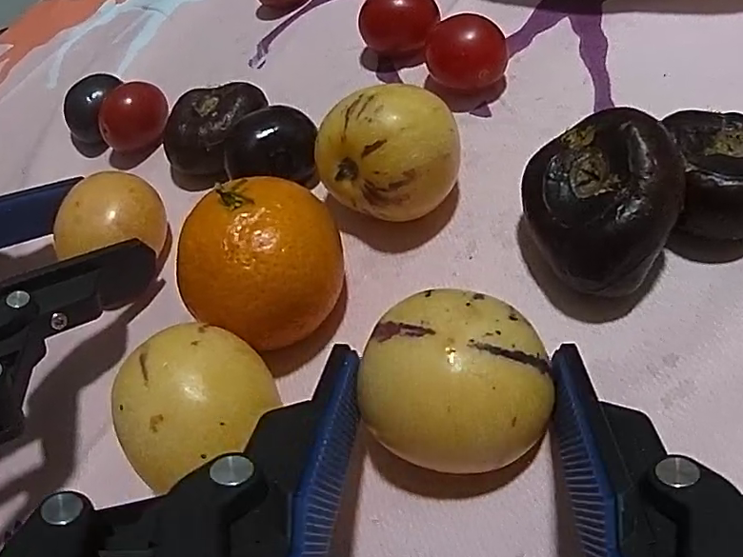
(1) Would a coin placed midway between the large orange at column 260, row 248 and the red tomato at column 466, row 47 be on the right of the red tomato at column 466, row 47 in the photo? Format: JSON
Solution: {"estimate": "no"}
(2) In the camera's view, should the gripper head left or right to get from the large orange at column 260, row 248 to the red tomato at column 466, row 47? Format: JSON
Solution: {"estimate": "right"}
